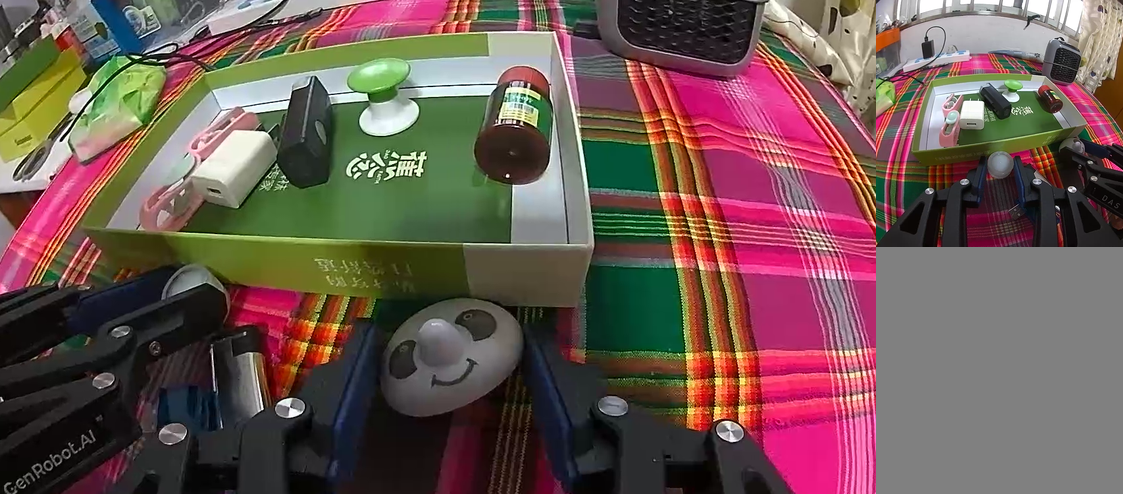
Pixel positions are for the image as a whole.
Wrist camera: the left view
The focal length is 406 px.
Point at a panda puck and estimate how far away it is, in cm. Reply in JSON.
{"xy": [452, 362], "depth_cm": 10.5}
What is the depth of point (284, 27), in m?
0.387
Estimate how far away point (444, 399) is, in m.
0.103
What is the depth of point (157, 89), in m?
0.311
